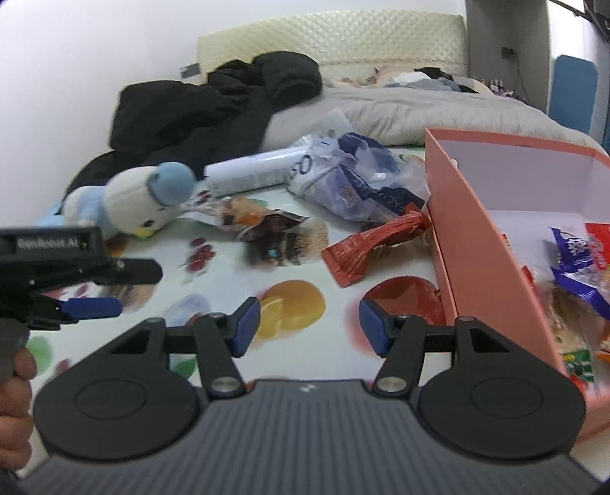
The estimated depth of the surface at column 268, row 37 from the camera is 1.5 m.
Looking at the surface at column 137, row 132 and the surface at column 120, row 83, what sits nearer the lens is the surface at column 137, row 132.
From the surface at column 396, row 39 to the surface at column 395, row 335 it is 1.9 m.
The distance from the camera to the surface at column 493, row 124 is 0.5 m.
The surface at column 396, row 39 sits 1.4 m from the camera.
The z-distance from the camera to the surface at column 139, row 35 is 1.4 m.
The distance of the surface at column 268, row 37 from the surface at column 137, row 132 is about 1.4 m.
